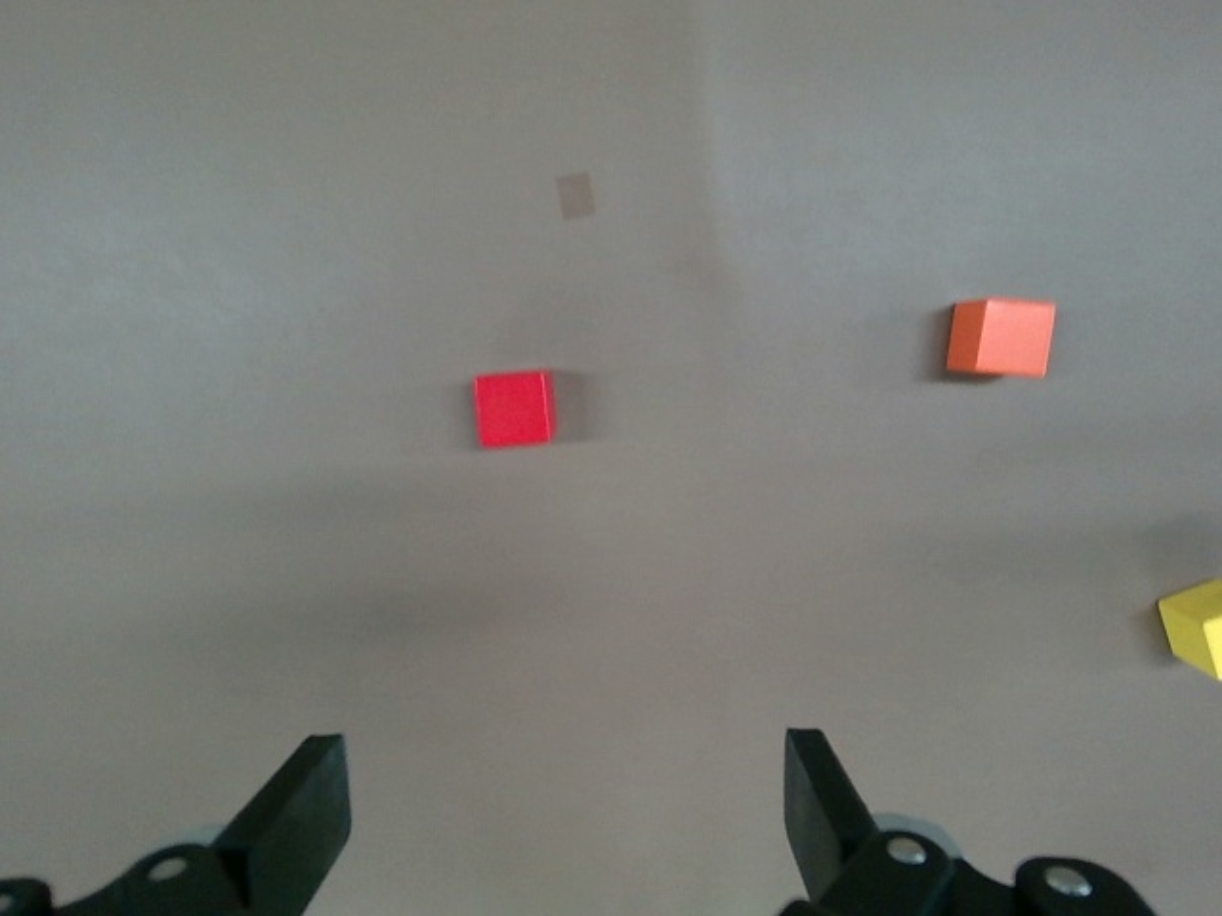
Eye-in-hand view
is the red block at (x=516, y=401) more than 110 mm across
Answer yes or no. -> No.
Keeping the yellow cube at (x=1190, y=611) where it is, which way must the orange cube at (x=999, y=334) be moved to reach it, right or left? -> right
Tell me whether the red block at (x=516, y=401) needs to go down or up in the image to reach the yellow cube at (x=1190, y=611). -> down
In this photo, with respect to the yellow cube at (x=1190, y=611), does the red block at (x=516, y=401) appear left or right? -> left
